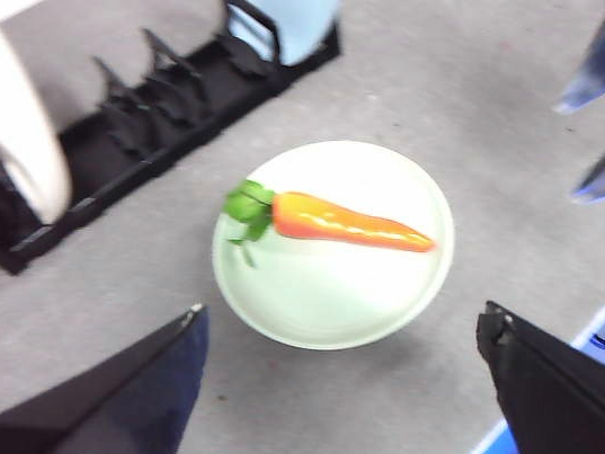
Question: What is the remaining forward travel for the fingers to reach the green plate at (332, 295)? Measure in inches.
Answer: 10.4 in

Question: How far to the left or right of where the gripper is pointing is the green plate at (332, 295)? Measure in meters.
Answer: left by 0.010 m

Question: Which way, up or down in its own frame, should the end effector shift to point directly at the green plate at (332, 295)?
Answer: down

